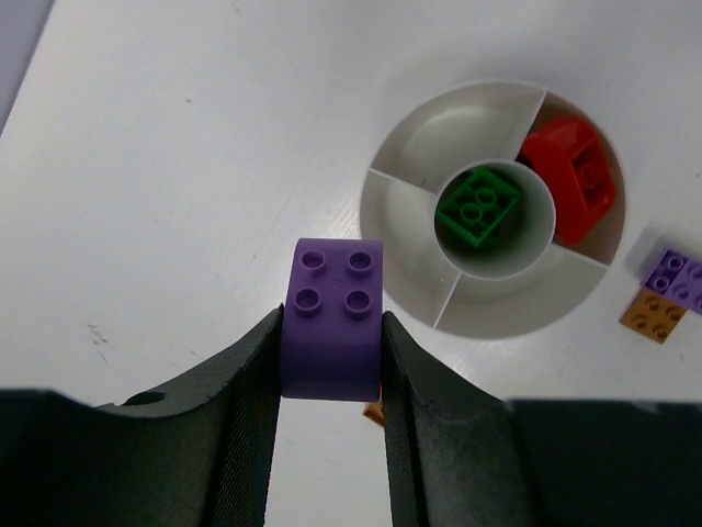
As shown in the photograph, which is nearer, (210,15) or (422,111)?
(422,111)

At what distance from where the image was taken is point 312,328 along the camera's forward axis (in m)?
0.13

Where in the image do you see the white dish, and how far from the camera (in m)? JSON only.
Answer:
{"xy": [408, 220], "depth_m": 0.323}

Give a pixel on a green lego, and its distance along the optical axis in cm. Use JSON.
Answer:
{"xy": [478, 206], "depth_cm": 26.0}

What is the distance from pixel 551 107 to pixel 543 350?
0.20 m

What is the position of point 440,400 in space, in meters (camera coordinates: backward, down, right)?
(-0.075, 0.023, 0.016)

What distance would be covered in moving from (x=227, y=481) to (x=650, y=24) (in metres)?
0.37

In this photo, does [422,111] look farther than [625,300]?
No

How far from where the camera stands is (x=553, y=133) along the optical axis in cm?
21.8

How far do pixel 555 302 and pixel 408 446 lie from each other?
224 mm

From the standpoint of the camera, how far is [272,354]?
11.9 centimetres

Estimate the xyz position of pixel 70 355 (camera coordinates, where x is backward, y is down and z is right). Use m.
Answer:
(-0.432, 0.090, -0.284)

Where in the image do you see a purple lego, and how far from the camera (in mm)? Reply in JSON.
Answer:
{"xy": [331, 288], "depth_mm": 142}

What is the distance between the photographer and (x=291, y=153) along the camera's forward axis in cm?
35.2

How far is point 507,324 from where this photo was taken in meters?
0.27

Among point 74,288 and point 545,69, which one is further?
point 74,288

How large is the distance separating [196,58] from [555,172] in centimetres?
29.4

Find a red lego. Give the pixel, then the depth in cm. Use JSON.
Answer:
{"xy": [568, 176], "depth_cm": 21.2}

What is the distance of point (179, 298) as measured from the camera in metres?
0.40

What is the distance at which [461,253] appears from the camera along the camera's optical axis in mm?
257

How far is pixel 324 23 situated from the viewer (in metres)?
0.33
